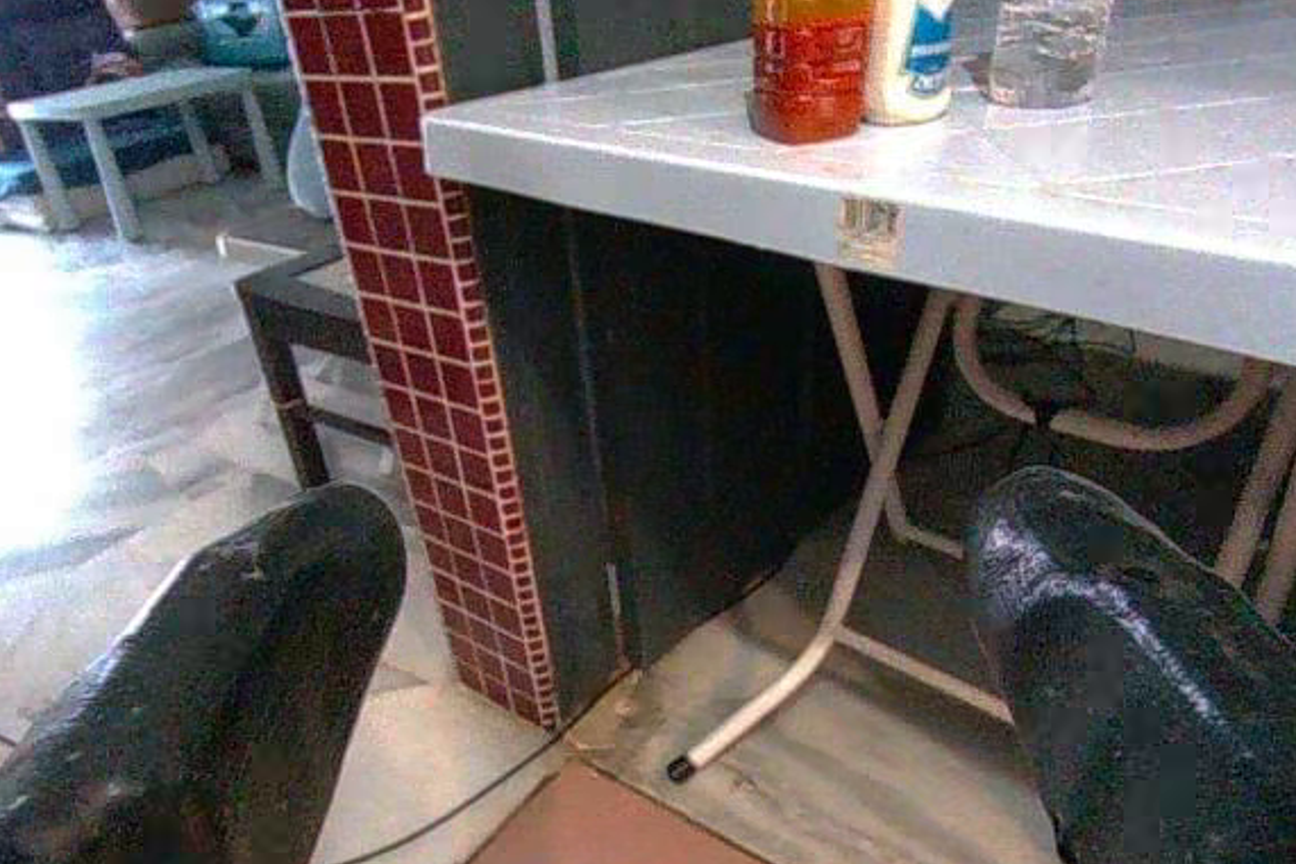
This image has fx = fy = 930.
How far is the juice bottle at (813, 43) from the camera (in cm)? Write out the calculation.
Physical size ≈ 6.2 cm
Edge pixels: (754, 41), (867, 45)
Size in the image = √((867 − 754)² + (45 − 41)²) = 113 px
Distance from the camera = focal length × physical size / size in the image = 930 × 6.2 / 113 = 51.0 cm
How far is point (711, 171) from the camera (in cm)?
50.4
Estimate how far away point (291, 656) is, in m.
0.07
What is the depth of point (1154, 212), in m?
0.39
